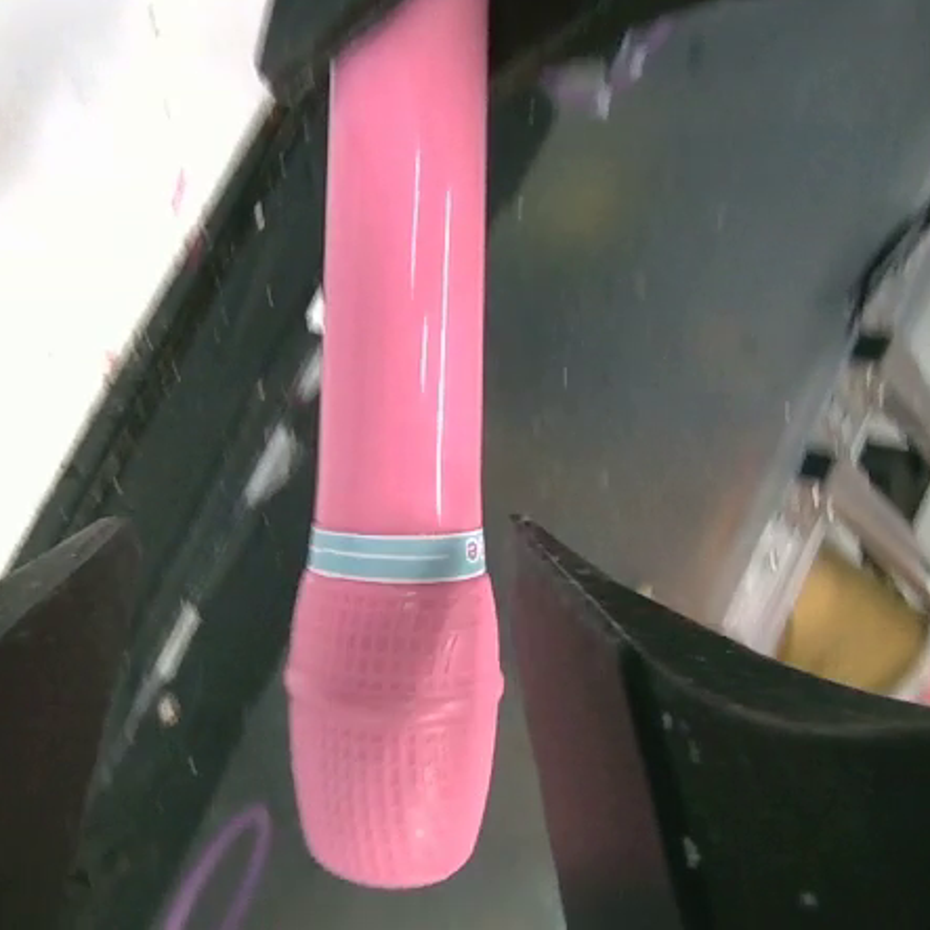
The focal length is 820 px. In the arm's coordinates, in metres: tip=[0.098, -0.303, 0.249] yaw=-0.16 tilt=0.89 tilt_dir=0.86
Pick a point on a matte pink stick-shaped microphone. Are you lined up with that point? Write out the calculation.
Matte pink stick-shaped microphone: pixel (393, 658)
Spot straight below the gripper: (38, 412)
Gap right in the image ≈ 0.013 m
Gap up in the image ≈ -0.024 m
Image right, in the arm's axes = (cos(yaw), sin(yaw)) = (cos(-0.16), sin(-0.16)) = (0.987, -0.159)
Image up, in the arm's axes = (-sin(yaw), cos(yaw)) = (0.159, 0.987)
Move = gap right × image right + gap up × image up = 0.013 × (0.987, -0.159) + (-0.024) × (0.159, 0.987) = (0.009, -0.026) m
Target = tip + move = (0.098, -0.303) + (0.009, -0.026) = (0.107, -0.329) m
Distance to move = √(0.009² + (-0.026)²) = 0.028 m
Lined up (within 0.02 m)? 0.028 ≥ 0.02, so no
